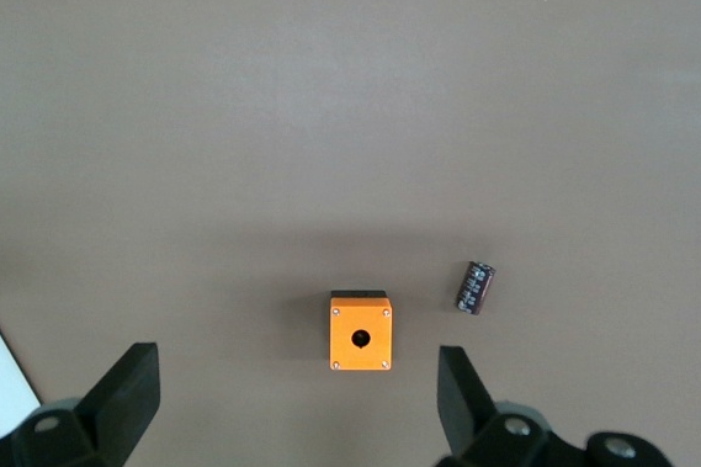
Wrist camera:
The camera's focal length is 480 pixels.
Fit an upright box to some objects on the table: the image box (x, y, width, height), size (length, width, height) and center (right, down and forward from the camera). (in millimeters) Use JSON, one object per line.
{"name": "orange box", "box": [329, 291, 64, 80], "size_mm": [84, 74, 60], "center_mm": [11, 113, 608]}

